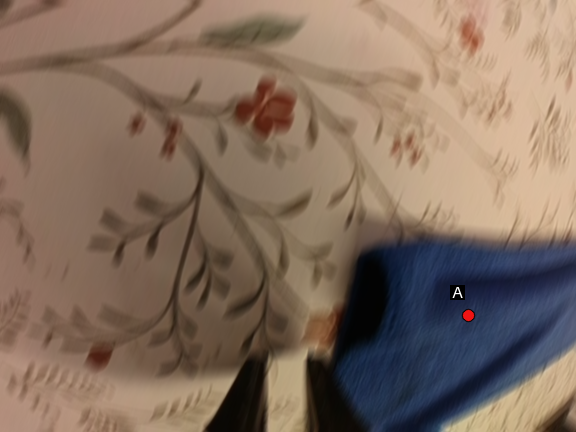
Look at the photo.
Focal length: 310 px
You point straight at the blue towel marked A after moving three inches right and zero inches up.
